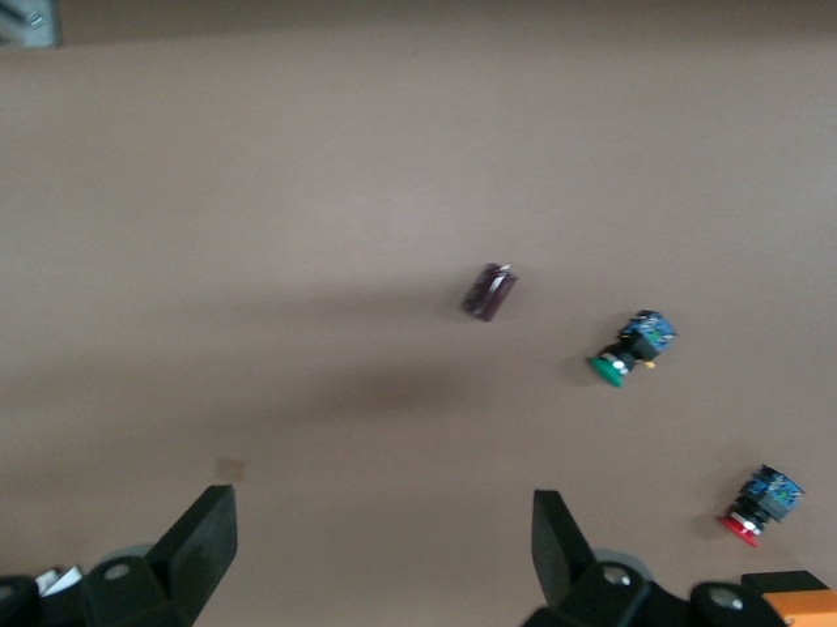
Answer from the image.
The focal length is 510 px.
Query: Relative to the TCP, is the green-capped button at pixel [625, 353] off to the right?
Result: Yes.
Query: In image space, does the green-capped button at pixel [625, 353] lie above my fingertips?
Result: Yes.
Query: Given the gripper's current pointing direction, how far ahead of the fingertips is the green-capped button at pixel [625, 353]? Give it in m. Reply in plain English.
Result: In the pointing direction, the distance still to close between the jaws and the green-capped button at pixel [625, 353] is 0.323 meters.
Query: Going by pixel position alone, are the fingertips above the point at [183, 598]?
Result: Yes.
